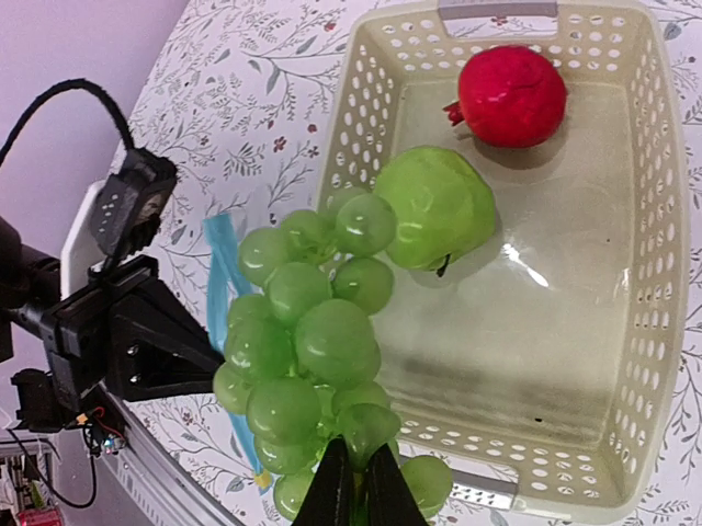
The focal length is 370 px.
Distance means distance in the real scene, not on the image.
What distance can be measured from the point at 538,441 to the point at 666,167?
0.617 ft

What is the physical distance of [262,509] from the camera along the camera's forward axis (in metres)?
0.304

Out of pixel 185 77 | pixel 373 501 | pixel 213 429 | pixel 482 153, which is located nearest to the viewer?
pixel 373 501

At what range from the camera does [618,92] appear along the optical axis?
21.7 cm

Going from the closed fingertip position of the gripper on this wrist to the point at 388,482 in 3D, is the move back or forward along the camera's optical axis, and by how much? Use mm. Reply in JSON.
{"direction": "back", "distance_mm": 24}

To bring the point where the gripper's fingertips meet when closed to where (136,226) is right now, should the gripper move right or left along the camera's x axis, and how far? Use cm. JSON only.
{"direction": "left", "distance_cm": 11.0}

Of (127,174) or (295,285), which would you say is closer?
(295,285)

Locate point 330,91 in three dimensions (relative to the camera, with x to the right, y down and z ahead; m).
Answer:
(-0.022, -0.165, 0.339)

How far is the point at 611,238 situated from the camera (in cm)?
21.2

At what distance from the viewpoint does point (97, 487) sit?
45.5 cm

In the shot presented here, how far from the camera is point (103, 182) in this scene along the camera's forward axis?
0.492 ft

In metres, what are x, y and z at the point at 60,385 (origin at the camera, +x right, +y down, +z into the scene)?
(-0.159, 0.067, 0.153)

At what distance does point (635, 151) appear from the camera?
0.202 metres

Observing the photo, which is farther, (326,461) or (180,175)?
(180,175)

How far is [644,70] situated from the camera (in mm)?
166

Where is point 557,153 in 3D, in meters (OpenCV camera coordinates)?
(0.148, -0.077, 0.235)

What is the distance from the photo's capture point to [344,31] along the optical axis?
13.58 inches

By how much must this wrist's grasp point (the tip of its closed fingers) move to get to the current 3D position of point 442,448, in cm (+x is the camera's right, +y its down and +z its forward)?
(5.1, 5.8, 10.4)

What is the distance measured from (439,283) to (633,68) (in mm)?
216

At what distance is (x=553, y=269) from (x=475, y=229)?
7.2cm

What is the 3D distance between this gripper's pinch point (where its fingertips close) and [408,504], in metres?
0.033

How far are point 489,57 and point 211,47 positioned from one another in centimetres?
43.1

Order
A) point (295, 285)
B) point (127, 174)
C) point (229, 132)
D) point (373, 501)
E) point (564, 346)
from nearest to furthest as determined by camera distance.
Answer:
point (373, 501)
point (295, 285)
point (127, 174)
point (564, 346)
point (229, 132)

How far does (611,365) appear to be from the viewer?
0.656 feet

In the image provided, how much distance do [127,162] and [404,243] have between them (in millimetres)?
152

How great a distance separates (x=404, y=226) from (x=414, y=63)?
0.501 ft

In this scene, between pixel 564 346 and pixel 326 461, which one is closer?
pixel 326 461
